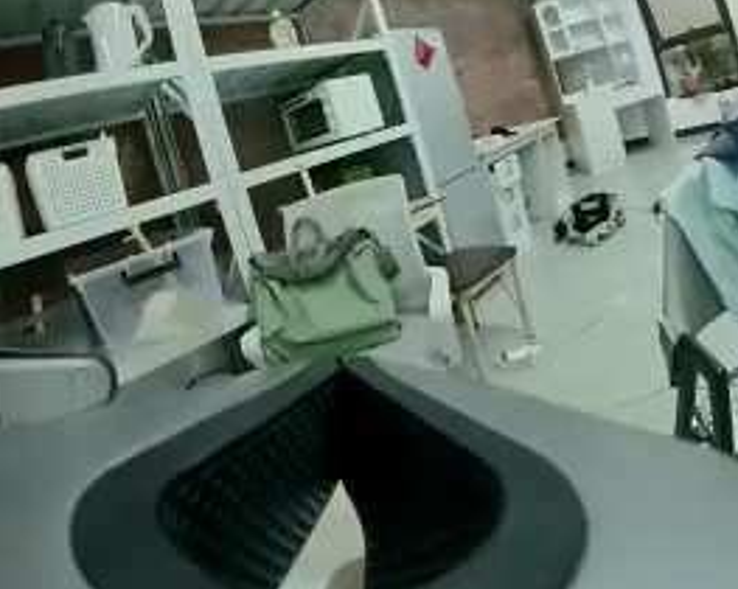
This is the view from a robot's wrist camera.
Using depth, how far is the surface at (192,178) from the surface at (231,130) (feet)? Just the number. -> 1.0
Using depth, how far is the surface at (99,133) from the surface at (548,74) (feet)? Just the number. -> 14.1
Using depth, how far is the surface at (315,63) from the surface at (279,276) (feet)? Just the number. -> 3.2
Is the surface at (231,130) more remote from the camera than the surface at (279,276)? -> Yes
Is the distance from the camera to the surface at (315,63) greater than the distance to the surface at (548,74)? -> No
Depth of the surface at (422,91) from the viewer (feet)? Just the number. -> 6.3
